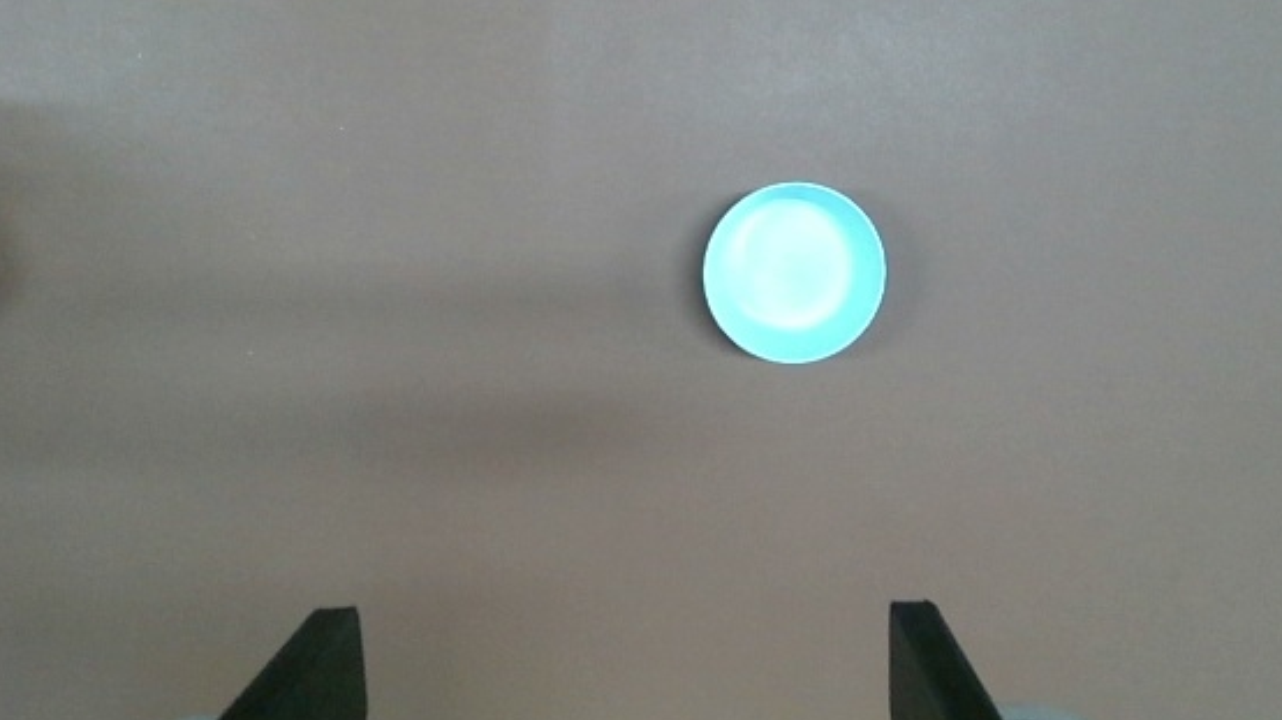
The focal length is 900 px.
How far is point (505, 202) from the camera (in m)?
0.620
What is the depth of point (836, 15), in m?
0.597
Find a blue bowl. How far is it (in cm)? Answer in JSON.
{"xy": [792, 272], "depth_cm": 60.4}
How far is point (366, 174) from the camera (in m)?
0.617
